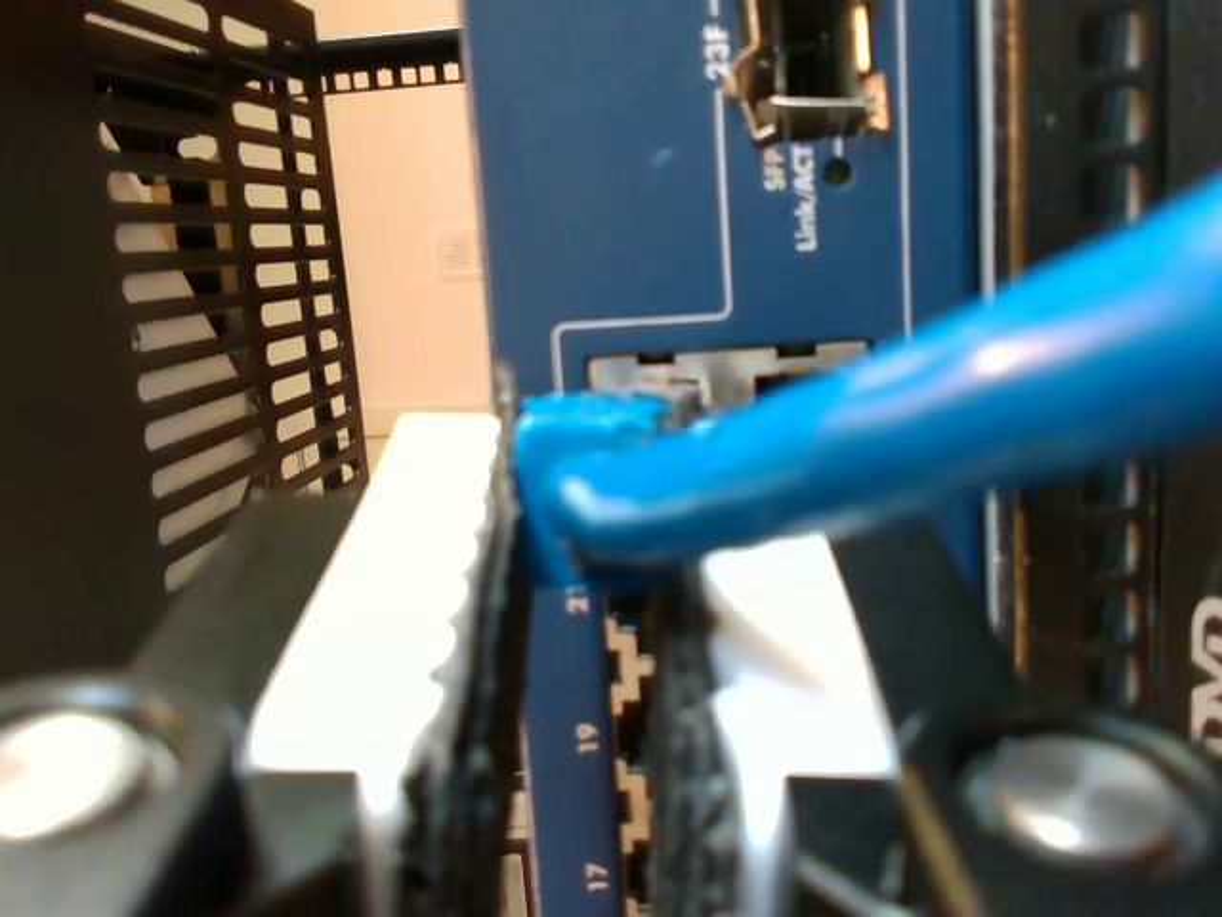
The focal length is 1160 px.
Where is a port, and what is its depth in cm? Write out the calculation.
Location: (808, 81)
Endpoints: (730, 75), (872, 59)
Apparent size = √((872 - 730)² + (75 - 59)²) = 143 px
True size ≈ 1.2 cm
Depth = focal length × true size / apparent size = 1160 × 1.2 / 143 = 9.7 cm
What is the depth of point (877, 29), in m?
0.099
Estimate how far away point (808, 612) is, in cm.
7.9
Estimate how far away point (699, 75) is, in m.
0.101
